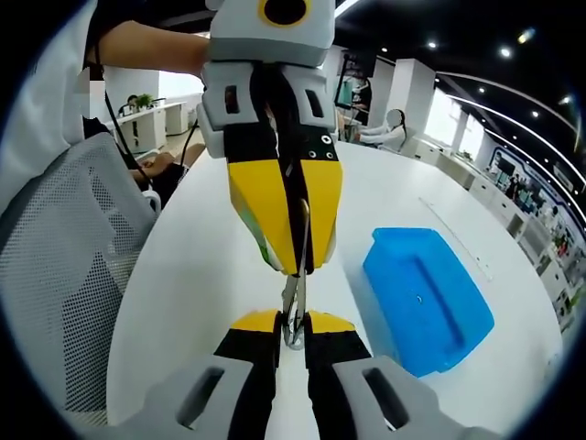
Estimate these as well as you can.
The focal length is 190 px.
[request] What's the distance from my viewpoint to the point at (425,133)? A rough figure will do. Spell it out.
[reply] three hundred fifty-five centimetres
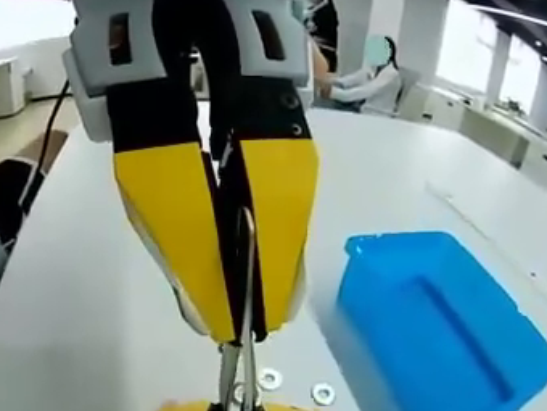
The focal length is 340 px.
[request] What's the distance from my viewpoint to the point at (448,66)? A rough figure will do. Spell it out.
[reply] four hundred thirty-one centimetres
